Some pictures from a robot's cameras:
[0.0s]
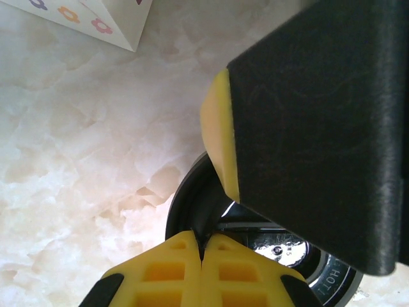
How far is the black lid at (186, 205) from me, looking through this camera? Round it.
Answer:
~0.10 m
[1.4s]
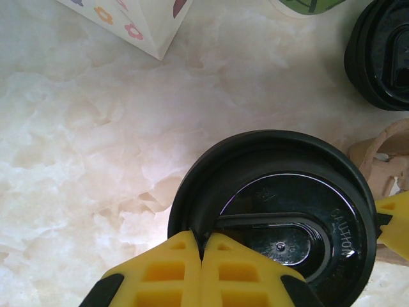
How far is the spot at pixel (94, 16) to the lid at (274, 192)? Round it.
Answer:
~0.18 m
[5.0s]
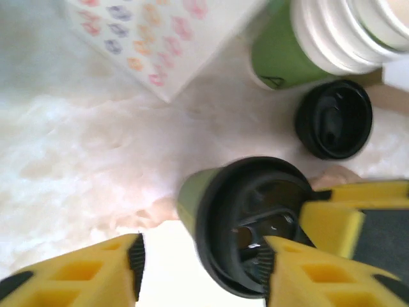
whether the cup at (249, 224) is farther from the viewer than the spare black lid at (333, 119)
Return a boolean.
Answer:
false
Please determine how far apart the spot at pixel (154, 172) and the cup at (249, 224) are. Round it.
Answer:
~0.13 m
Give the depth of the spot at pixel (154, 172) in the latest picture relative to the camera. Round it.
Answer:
~0.25 m
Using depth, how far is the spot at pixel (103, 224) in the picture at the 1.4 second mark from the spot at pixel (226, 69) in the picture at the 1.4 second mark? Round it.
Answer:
~0.16 m
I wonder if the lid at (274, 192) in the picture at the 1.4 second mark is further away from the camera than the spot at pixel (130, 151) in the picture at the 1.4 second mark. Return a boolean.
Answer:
false
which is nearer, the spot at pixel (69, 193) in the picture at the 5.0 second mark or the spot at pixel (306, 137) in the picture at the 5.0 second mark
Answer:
the spot at pixel (69, 193) in the picture at the 5.0 second mark
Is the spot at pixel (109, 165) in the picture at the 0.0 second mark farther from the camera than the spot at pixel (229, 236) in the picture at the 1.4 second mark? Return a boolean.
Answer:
true
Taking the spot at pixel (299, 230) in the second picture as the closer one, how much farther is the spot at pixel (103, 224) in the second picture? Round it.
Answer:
~0.11 m
